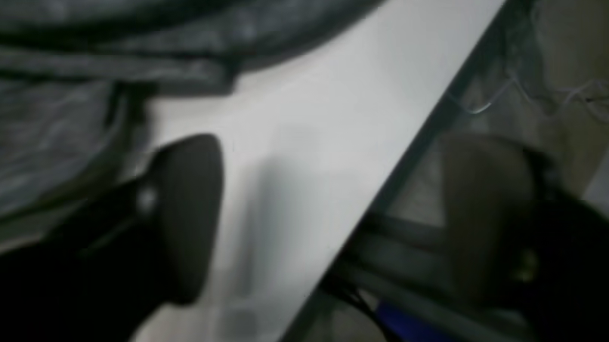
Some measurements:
Guess how far the spot at (177, 87) is from the lens. No need to be exact. -> roughly 14 centimetres
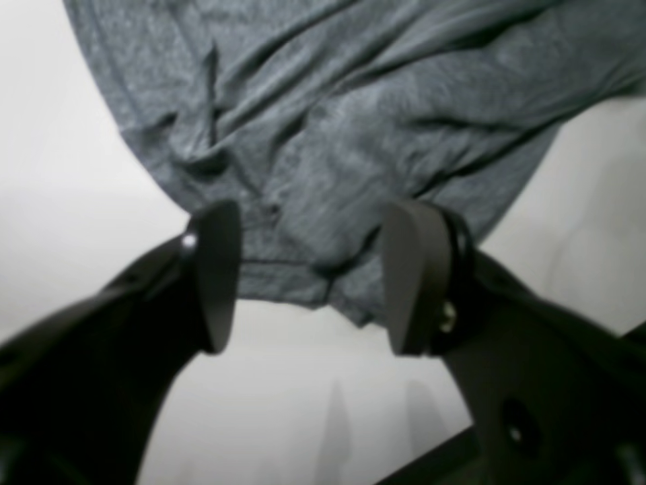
Guess how far the spot at (421, 143) is from the lens. No need to be exact. -> roughly 27 centimetres
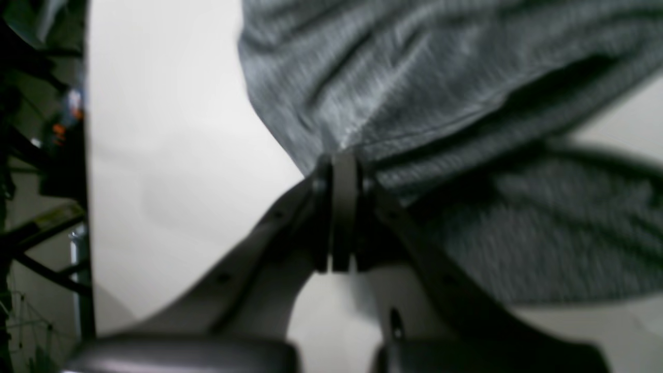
Guess how far the spot at (585, 151) is from the lens. No need to be exact. -> roughly 14 centimetres
